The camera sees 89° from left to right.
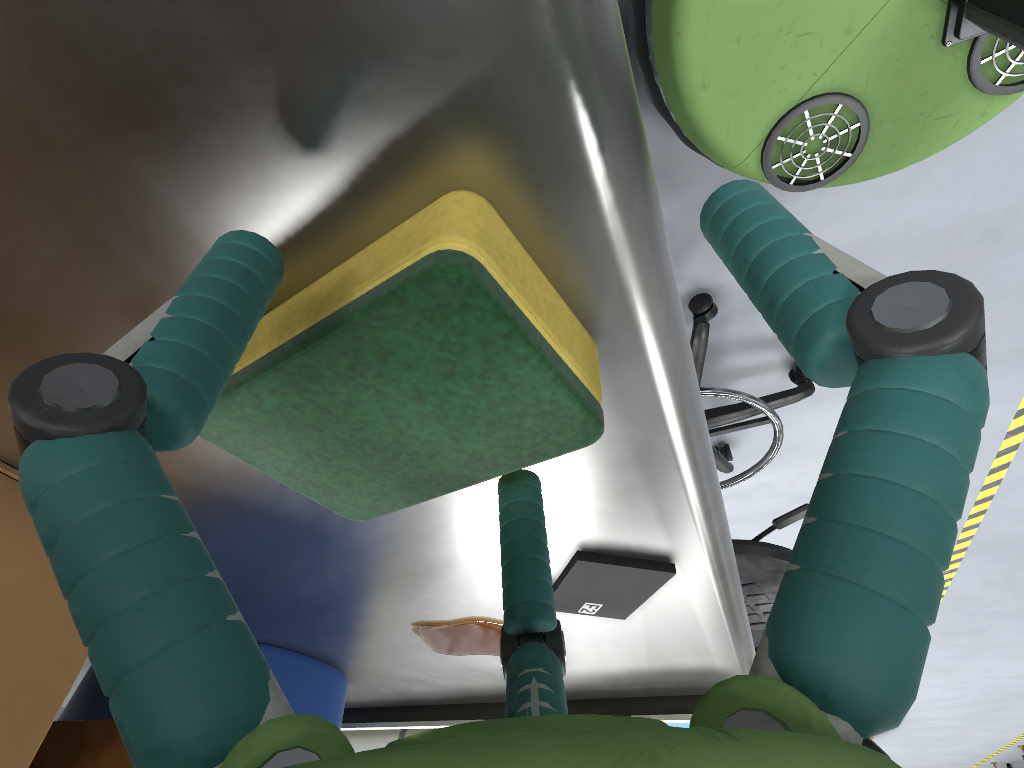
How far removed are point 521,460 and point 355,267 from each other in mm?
64

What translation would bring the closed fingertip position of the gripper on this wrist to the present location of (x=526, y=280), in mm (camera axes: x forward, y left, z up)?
(-10, -6, 12)

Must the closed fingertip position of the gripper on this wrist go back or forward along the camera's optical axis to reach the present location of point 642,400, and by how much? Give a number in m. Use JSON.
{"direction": "forward", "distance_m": 0.039}

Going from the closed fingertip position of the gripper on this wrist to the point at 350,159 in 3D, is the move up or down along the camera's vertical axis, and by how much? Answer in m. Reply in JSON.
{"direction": "up", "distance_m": 0.038}

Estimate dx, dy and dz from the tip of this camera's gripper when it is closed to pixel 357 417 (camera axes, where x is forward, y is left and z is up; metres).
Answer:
(0.000, 0.036, -0.019)

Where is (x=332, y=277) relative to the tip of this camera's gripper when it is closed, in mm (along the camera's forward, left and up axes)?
(-1, 42, 15)

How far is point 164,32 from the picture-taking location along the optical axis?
0.098m

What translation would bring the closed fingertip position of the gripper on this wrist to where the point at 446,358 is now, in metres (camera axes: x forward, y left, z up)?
(-0.017, 0.012, -0.006)

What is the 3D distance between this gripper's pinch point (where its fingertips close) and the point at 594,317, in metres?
0.030

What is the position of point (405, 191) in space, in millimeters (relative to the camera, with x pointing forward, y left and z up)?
(119, 24, 44)

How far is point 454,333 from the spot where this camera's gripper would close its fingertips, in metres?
0.024

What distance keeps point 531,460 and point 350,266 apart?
67 mm

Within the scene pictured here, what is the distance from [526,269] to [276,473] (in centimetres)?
9.3

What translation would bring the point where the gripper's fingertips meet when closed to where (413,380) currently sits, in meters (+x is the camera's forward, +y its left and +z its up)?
(-0.011, 0.020, -0.010)

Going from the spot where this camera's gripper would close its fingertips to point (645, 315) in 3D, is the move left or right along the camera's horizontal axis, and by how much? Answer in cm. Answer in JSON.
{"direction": "right", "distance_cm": 3.9}

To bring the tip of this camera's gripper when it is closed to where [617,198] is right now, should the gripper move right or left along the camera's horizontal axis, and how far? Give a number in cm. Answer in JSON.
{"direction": "right", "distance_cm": 2.6}

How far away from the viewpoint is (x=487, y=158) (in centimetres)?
11.3

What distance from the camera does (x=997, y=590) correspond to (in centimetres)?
237.0

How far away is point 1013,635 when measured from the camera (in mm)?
2780

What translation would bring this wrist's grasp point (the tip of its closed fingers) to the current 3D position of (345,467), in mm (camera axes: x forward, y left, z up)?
(17, 44, -35)
